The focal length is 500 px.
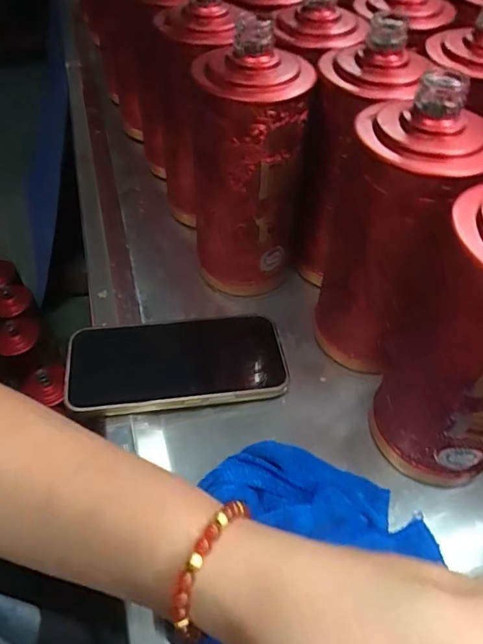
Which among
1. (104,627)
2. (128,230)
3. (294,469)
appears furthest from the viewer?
(128,230)

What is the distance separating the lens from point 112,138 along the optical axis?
599mm

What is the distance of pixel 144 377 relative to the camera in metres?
0.41

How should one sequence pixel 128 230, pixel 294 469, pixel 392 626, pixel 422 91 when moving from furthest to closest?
pixel 128 230 → pixel 294 469 → pixel 422 91 → pixel 392 626

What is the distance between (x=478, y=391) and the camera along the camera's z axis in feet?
0.82

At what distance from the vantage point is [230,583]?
16.4cm

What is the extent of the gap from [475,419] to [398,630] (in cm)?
14.3

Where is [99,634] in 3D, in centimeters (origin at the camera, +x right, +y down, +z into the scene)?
(-9.9, 21.8, 34.8)

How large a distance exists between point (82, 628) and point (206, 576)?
244 millimetres

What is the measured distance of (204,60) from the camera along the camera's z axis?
1.184 feet

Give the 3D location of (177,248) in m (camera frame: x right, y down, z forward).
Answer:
(-0.064, -0.073, 0.495)

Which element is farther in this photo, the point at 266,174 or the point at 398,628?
the point at 266,174

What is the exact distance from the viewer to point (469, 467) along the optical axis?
11.82 inches

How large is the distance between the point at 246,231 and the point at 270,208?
0.03m

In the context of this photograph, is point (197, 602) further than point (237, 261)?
No

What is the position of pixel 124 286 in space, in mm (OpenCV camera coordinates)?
(-104, -31, 443)

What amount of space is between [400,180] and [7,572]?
1.226 ft

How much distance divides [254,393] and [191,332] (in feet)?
0.26

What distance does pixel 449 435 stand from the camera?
0.929ft

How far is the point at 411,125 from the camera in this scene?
0.28 m

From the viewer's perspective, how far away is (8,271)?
102.8 centimetres

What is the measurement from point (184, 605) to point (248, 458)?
0.15m
